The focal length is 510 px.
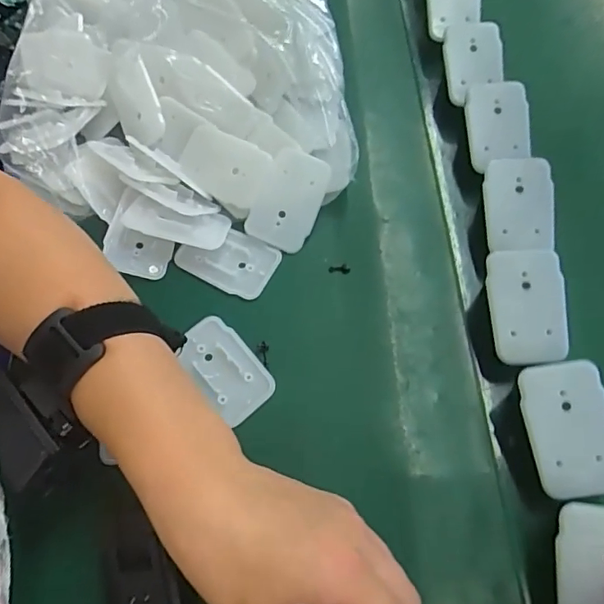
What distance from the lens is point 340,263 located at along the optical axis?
0.348 meters

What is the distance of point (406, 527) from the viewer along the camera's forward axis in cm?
27.7

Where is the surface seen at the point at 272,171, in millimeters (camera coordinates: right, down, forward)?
(-20, -91, 353)

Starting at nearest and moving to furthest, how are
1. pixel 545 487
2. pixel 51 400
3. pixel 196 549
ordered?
pixel 196 549 → pixel 51 400 → pixel 545 487

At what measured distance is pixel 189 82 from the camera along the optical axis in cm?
36.6

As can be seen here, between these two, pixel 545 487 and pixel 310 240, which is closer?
pixel 545 487

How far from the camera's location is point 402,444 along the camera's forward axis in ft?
0.962

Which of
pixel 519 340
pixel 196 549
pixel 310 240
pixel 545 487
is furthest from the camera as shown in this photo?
pixel 310 240

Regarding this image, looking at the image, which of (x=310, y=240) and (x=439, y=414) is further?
(x=310, y=240)

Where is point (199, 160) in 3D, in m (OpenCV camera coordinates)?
(-0.074, -0.102, 0.365)

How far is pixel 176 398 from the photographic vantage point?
23.3cm

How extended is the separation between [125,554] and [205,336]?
131mm

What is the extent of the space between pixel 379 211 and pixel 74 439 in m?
0.240

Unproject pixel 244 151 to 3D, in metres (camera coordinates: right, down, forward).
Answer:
(-0.041, -0.106, 0.358)

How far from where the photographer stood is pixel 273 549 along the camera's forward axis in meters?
0.197

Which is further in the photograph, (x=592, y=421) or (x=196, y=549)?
(x=592, y=421)

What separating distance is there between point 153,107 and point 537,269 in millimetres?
283

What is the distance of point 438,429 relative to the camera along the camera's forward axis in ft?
0.971

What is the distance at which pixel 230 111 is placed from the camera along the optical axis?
14.18 inches

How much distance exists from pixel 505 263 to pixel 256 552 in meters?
0.214

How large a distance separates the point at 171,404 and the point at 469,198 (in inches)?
10.62

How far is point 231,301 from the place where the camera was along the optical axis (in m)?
0.342

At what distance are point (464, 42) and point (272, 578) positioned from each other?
386 millimetres
